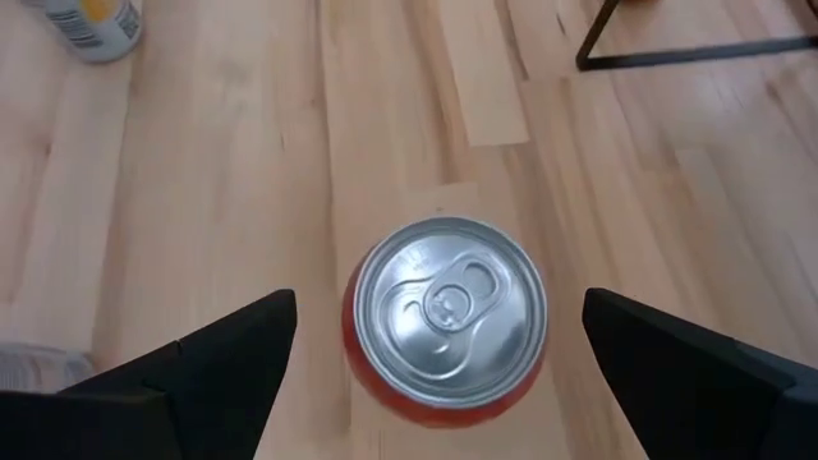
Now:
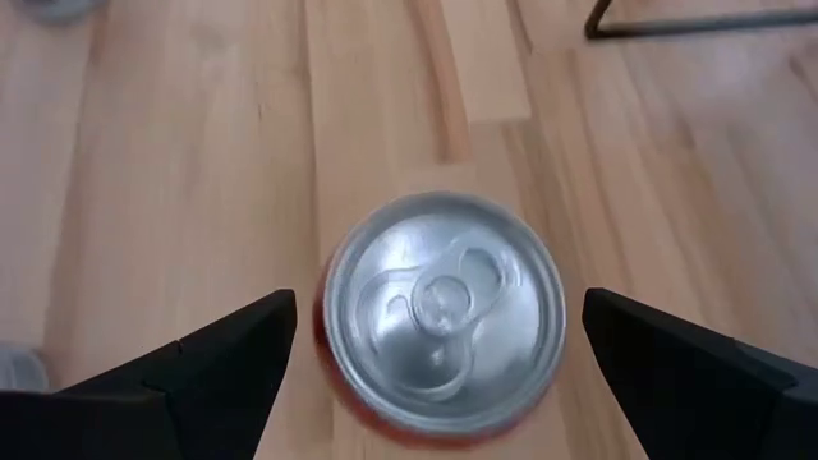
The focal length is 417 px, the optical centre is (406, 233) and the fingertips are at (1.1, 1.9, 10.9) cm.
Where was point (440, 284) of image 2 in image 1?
[446, 292]
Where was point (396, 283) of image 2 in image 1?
[410, 291]
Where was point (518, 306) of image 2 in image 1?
[509, 307]
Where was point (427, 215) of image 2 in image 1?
[435, 236]
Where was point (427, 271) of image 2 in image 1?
[435, 281]
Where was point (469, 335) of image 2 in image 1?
[470, 331]
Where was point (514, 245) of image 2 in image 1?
[507, 259]
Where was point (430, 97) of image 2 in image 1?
[435, 123]
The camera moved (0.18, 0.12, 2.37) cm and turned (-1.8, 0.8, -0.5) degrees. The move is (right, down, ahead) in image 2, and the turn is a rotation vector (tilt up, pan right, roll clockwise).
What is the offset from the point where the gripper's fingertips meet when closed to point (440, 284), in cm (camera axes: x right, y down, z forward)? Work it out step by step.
Same point in image 1: (446, 292)
Lens distortion: small
With the camera's turn undone = (446, 292) rotated by (1.8, -0.8, 0.5) degrees = (440, 279)
Shift in y = 279 - 284 = -5 px, too small to triangulate
Depth by eye ~ 9.3 cm
Right of the camera = (x - centre x) * depth / focal length = (440 - 406) * 9.3 / 417 = 0.8 cm
Down from the camera = (y - centre y) * depth / focal length = (284 - 233) * 9.3 / 417 = 1.1 cm
Offset = (right, down, depth) - fingertips = (0.8, 1.1, 9.3) - (1.1, 1.9, 10.9) = (-0.3, -0.8, -1.6) cm
Would the fingertips close on that exact spot? maybe
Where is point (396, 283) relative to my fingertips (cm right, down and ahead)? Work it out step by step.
Same point in image 1: (410, 291)
Lens distortion: small
With the camera's turn undone = (410, 291) rotated by (1.8, -0.8, 0.5) degrees = (404, 278)
Shift in x = 404 - 396 = 8 px, too small to triangulate
Depth by eye ~ 9.4 cm
Right of the camera = (x - centre x) * depth / focal length = (396 - 406) * 9.4 / 417 = -0.2 cm
Down from the camera = (y - centre y) * depth / focal length = (283 - 233) * 9.4 / 417 = 1.1 cm
Offset = (right, down, depth) - fingertips = (-0.2, 1.1, 9.4) - (1.1, 1.9, 10.9) = (-1.3, -0.8, -1.5) cm
Would the fingertips close on that exact spot? maybe
